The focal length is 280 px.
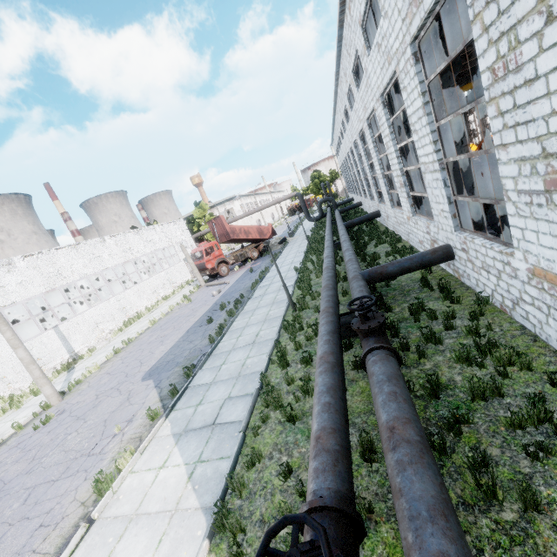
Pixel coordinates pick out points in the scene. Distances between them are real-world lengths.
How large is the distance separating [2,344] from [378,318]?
21342mm

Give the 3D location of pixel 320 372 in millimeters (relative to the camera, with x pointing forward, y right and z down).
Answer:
(5363, 813, 1818)

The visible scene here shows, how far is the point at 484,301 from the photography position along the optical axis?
24.4ft

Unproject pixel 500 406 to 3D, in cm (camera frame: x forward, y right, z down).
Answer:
(474, 379, 217)

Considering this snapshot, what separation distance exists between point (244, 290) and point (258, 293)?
8.86ft

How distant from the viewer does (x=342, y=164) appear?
4503 cm

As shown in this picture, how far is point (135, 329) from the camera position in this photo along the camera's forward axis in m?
21.7

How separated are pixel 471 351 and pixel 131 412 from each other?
33.7 feet

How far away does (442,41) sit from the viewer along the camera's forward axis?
748cm

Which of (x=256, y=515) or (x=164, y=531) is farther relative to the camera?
(x=164, y=531)

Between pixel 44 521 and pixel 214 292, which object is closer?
pixel 44 521

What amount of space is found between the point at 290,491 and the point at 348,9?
16515 millimetres

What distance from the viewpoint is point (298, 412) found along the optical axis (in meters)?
6.48

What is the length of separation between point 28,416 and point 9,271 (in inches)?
398

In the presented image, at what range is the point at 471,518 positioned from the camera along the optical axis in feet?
11.6

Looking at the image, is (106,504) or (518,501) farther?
(106,504)

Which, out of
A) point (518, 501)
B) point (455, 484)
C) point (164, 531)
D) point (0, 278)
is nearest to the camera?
point (518, 501)

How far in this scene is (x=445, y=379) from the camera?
5.72 metres

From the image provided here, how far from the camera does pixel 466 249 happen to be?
796 cm

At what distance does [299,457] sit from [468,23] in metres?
30.5

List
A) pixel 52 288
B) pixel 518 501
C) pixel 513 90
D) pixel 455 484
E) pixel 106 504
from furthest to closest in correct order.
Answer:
pixel 52 288, pixel 106 504, pixel 513 90, pixel 455 484, pixel 518 501

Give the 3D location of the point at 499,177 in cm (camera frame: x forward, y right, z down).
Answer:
(1305, 1034, -475)

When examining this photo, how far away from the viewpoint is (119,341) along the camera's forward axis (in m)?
20.0
